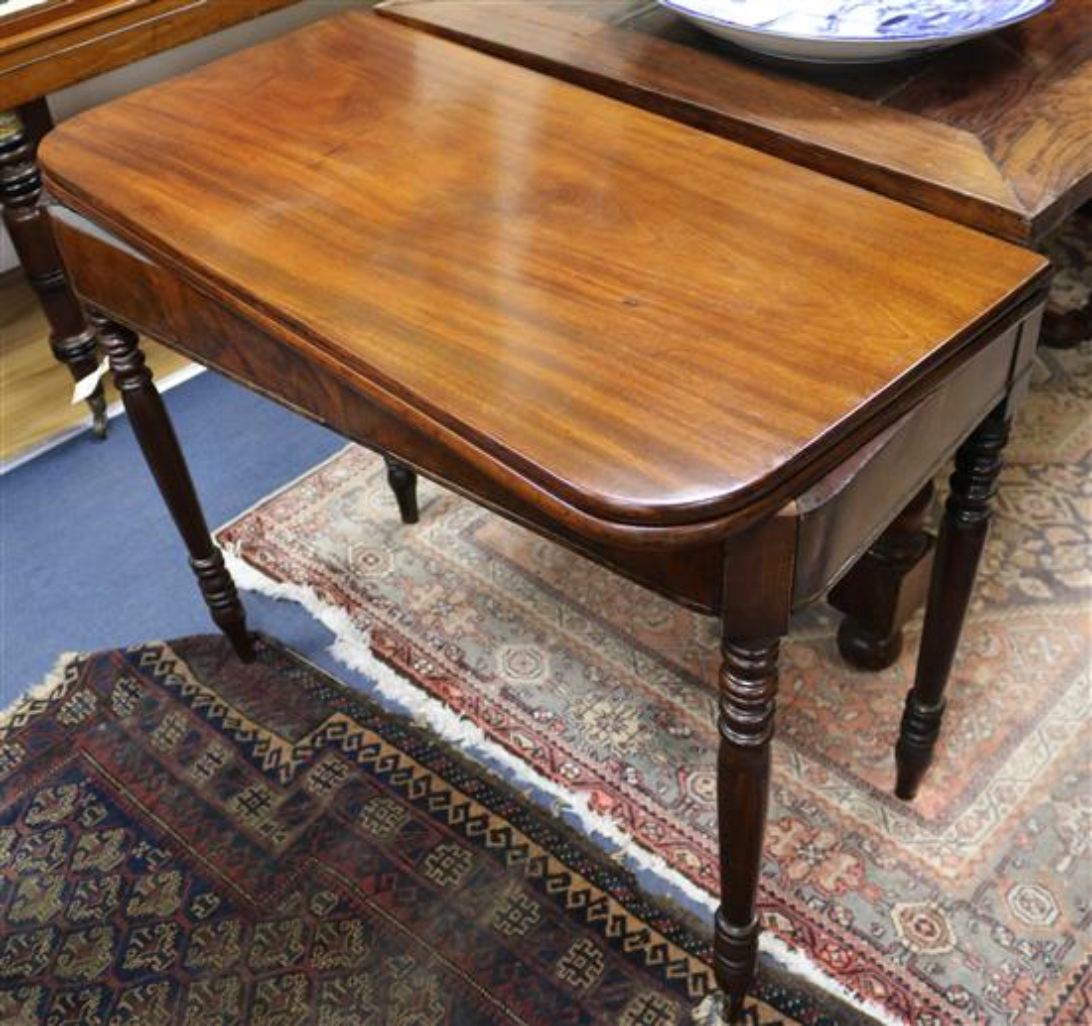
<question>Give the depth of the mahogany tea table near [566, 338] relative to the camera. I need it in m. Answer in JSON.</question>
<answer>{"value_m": 1.654}</answer>
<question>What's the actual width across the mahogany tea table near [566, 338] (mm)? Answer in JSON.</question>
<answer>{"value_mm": 860}</answer>
